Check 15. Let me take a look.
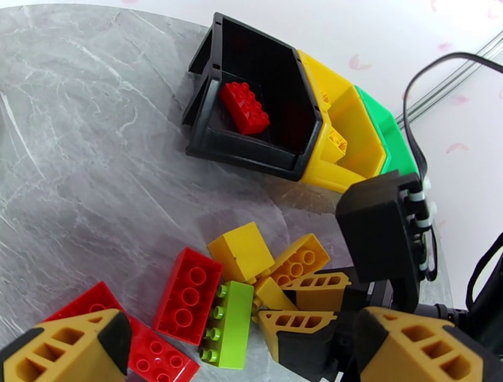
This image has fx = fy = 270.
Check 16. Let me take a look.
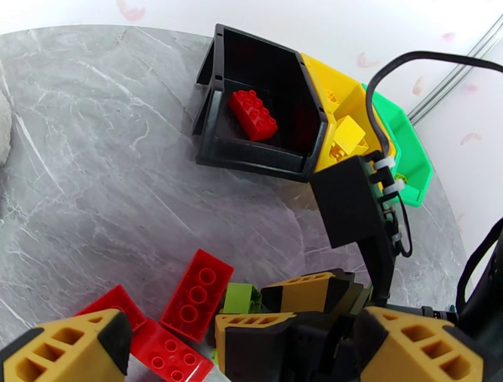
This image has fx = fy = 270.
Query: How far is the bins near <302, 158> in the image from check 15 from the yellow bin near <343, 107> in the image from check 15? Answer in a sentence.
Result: The Euclidean distance from the bins near <302, 158> in the image from check 15 to the yellow bin near <343, 107> in the image from check 15 measures 18.1 cm.
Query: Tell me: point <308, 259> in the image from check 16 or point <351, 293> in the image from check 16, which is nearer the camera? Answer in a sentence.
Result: Between point <308, 259> in the image from check 16 and point <351, 293> in the image from check 16, the one more in the foreground is point <351, 293> in the image from check 16.
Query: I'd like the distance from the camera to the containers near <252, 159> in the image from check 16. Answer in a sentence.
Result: The containers near <252, 159> in the image from check 16 lies at roughly 24.3 cm from the camera.
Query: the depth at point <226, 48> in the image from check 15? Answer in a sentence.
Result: The distance from the camera to point <226, 48> in the image from check 15 is 29.4 cm.
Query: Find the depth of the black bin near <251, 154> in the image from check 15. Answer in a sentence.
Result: The camera sees the black bin near <251, 154> in the image from check 15 at a depth of 23.7 cm.
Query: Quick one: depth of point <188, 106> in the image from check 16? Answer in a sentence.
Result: Along the camera's viewing axis, point <188, 106> in the image from check 16 is 29.1 cm out.
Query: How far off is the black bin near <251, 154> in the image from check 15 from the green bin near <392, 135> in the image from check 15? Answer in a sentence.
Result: The straight-line distance between the green bin near <392, 135> in the image from check 15 and the black bin near <251, 154> in the image from check 15 is 31.8 cm.
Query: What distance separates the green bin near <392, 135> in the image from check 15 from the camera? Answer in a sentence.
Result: The green bin near <392, 135> in the image from check 15 sits 40.8 cm from the camera.
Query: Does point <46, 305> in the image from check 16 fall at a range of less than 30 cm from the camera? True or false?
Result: True
